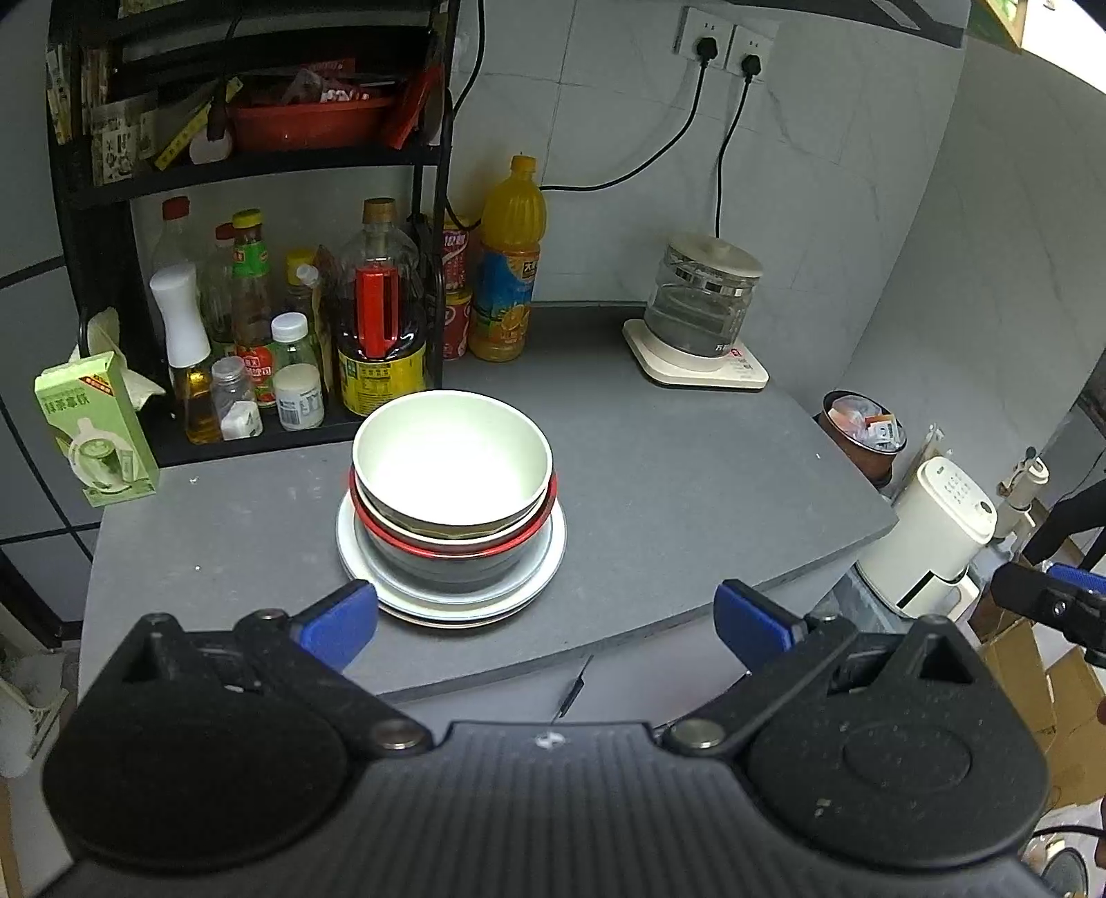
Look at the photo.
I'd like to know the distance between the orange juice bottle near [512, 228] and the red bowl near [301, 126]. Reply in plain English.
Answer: roughly 28.8 cm
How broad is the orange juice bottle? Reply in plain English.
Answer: It's about 6.6 cm across.
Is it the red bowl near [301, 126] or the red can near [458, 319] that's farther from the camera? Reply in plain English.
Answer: the red can
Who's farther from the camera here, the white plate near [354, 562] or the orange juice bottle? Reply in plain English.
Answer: That's the orange juice bottle.
